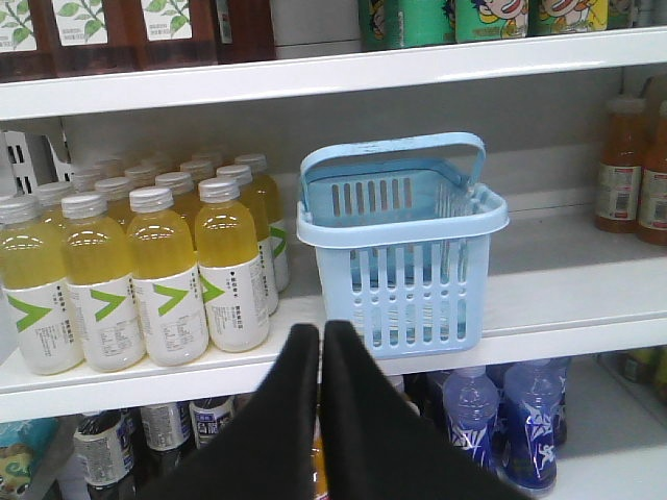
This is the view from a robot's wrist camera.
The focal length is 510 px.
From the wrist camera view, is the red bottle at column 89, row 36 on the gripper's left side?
yes
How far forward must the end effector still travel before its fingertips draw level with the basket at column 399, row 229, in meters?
0.311 m
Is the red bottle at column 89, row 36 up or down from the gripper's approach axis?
up
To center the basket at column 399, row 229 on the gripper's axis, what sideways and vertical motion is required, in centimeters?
7.3 cm to the right and 9.2 cm down
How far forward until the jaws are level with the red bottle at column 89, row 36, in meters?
0.393 m
